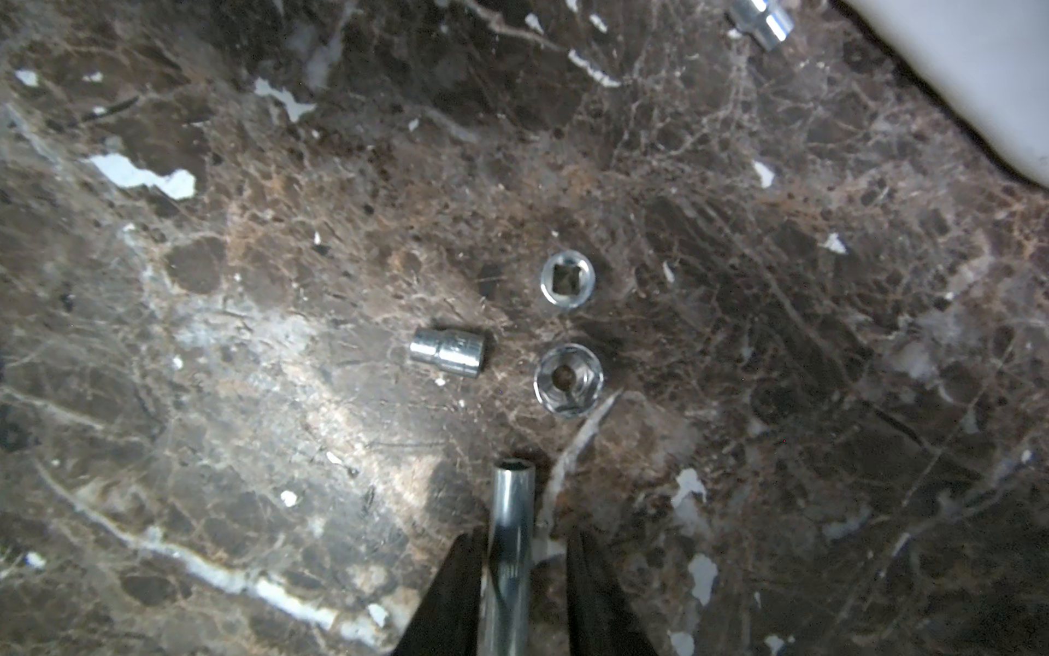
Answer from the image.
> how long the short socket at (453, 349) in real life
Approx. 0.7 inches
> how far apart the short socket at (453, 349) and the thin socket at (504, 630)
Approx. 2.7 inches
> How far back from the lens is the short socket at (453, 349)?
Approx. 3.7 inches
> Tell me how far into the scene the thin socket at (504, 630) sits, measured from the camera.
Approx. 3.7 inches
